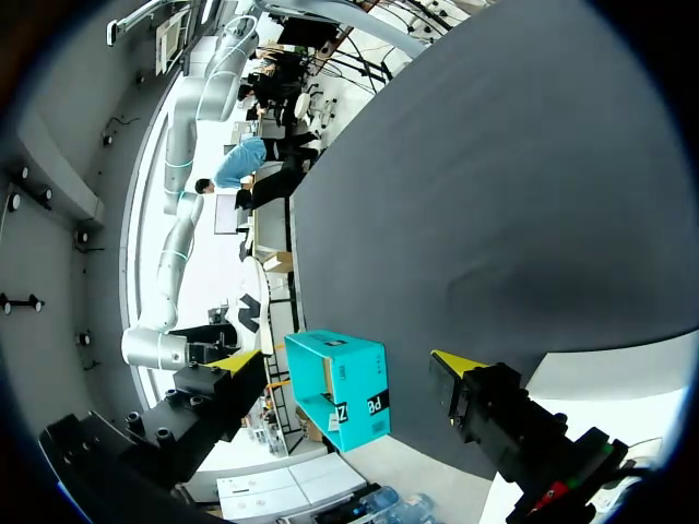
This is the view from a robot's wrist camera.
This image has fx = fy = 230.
Give me the depth of pixel (x=232, y=272). 2.93 meters from the camera.
closer one? pixel (x=265, y=455) / pixel (x=296, y=205) pixel (x=296, y=205)
In terms of distance from the camera, by what margin does pixel (x=283, y=419) exceed pixel (x=437, y=312)? Pixel (x=283, y=419) is farther by 2.64 meters.
